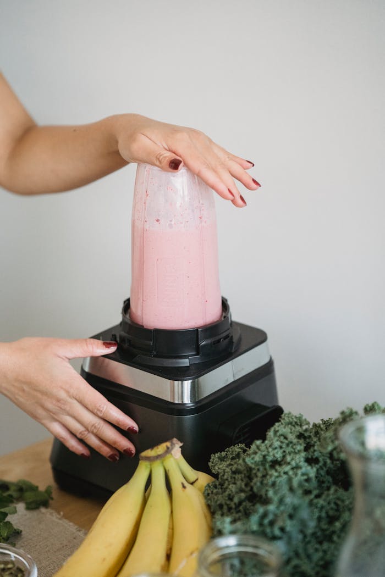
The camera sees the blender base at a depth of 957 millimetres.
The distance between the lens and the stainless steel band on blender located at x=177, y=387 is 960 millimetres.
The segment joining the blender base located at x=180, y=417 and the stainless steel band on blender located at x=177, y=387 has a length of 31 millimetres.
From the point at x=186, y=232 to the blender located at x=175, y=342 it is 117 millimetres.
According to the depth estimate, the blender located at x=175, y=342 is 993 millimetres from the camera.
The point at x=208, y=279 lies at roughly 1011 millimetres from the camera.
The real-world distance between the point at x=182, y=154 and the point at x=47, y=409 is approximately 318 millimetres.
